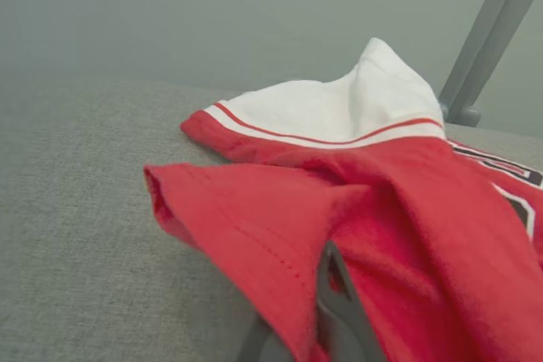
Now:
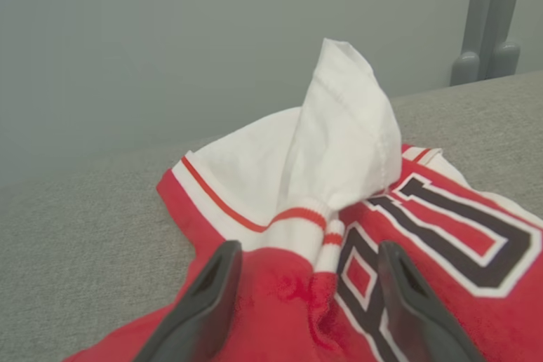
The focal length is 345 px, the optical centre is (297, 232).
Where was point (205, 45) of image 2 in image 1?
[221, 11]
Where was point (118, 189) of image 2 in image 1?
[129, 101]
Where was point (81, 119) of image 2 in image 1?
[67, 34]
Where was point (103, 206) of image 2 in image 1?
[112, 110]
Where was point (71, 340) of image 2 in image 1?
[71, 210]
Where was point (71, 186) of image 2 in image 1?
[77, 84]
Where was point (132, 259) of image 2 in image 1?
[141, 160]
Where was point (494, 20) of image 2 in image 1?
[466, 85]
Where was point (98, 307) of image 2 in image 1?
[102, 190]
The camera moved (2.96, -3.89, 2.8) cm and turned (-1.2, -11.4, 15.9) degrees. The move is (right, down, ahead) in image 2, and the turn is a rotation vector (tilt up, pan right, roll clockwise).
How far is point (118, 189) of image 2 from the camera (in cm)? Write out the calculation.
Match in image 1: (129, 101)
Lens distortion: small
With the camera's turn undone = (129, 101) rotated by (1.2, 11.4, -15.9) degrees = (178, 142)
Shift in x = 178 - 118 = 60 px
Pixels from centre = 178 - 297 = -119 px
Depth = (focal length * move right - pixels from centre * move ahead) / shift = (345 * 2.96 - (-119) * 2.8) / 60 = (1021.2 - (-333.2)) / 60 = 1354.4 / 60 = 22.6 cm
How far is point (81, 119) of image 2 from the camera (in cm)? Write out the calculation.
Match in image 1: (67, 34)
Lens distortion: too large to triangulate
Estimated depth: about 53.2 cm
